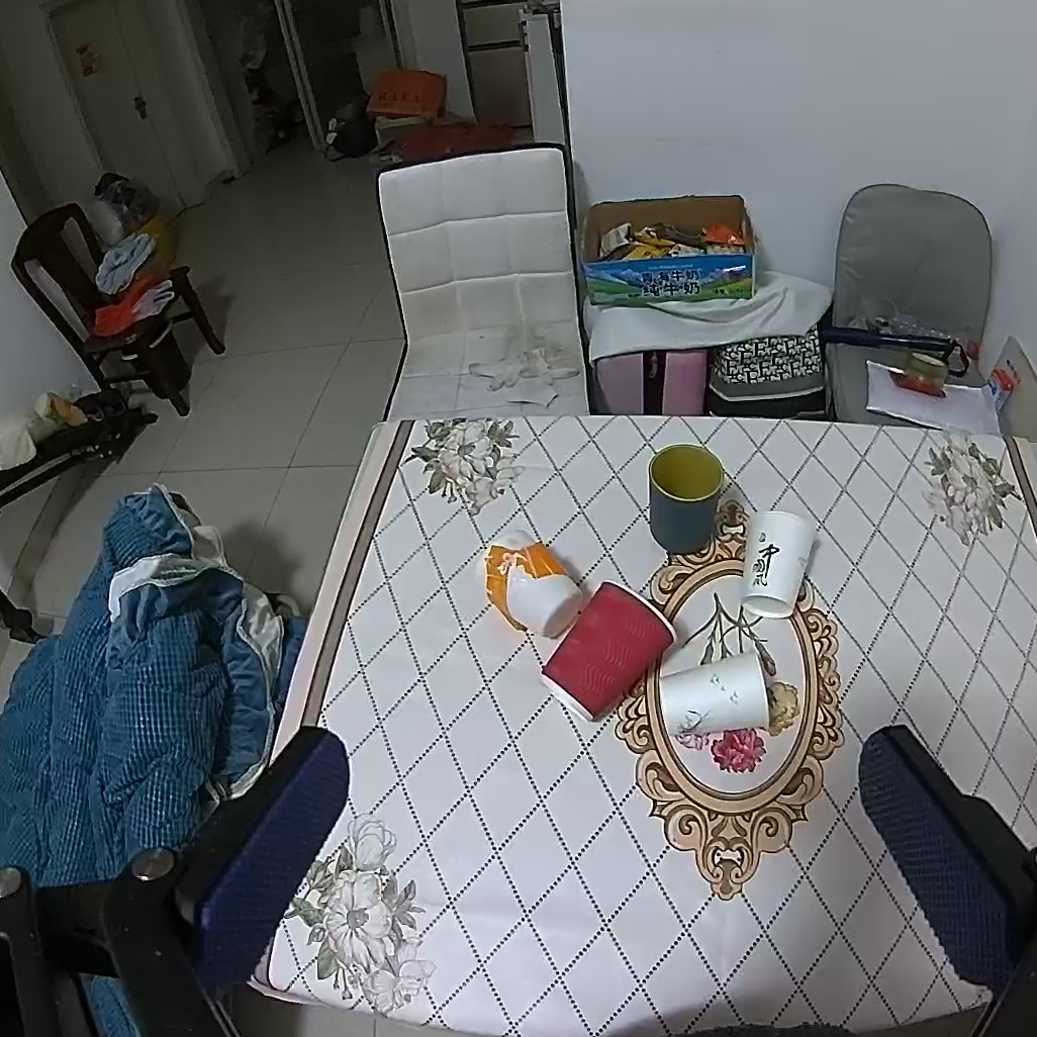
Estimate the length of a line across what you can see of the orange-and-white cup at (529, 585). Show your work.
True span ≈ 7.1 cm
Endpoints: (500, 611), (557, 561)
Span in pixels = √((557 - 500)² + (611 - 561)²) = 76 px
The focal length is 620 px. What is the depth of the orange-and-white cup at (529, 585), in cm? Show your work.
Depth = focal length × true span / span in pixels = 620 × 7.1 / 76 = 57.9 cm
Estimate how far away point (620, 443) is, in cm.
73.4
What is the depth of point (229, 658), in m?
0.940
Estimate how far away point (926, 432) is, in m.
0.728
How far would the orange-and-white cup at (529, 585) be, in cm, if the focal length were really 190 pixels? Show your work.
Depth = focal length × true span / span in pixels = 190 × 7.1 / 76 = 17.8 cm
